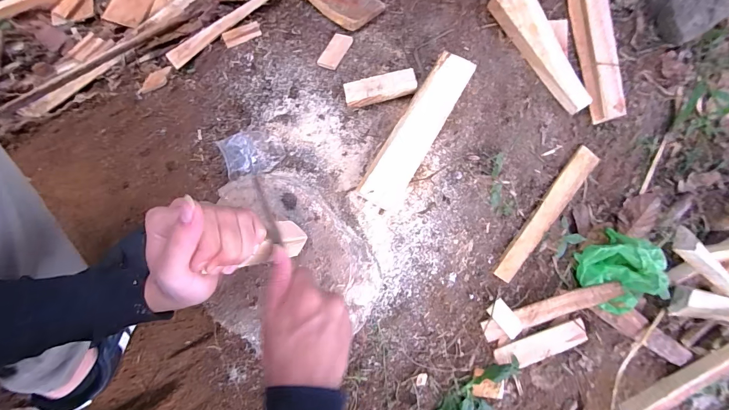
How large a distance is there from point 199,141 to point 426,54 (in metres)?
0.419

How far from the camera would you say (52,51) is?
0.794 m

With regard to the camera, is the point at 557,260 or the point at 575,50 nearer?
the point at 575,50

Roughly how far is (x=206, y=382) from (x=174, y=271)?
0.407 meters

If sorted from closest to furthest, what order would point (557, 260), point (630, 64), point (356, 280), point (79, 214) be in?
point (356, 280), point (79, 214), point (630, 64), point (557, 260)

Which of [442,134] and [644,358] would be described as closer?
[442,134]

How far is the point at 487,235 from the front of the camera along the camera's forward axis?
61.6 cm

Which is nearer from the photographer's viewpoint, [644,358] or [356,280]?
[356,280]

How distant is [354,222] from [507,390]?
461mm

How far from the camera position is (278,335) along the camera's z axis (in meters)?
0.275

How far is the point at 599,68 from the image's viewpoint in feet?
1.895

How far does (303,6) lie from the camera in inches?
26.77

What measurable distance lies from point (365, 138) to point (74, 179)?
0.489 metres

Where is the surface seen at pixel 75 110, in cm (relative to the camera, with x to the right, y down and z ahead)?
(-58.7, -19.2, 67.2)

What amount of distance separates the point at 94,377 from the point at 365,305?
38.9 centimetres

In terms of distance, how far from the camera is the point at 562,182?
61.7cm

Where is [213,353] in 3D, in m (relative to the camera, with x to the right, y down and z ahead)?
(-0.249, 0.245, 0.546)

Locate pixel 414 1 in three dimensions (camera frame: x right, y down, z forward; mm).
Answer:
(94, -384, 622)

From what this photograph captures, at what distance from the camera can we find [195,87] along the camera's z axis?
23.77 inches

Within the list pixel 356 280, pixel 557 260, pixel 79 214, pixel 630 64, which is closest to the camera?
pixel 356 280

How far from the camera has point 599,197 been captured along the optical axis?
69.3 centimetres

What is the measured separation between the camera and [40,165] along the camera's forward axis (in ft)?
1.829

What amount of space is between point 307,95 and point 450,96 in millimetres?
244
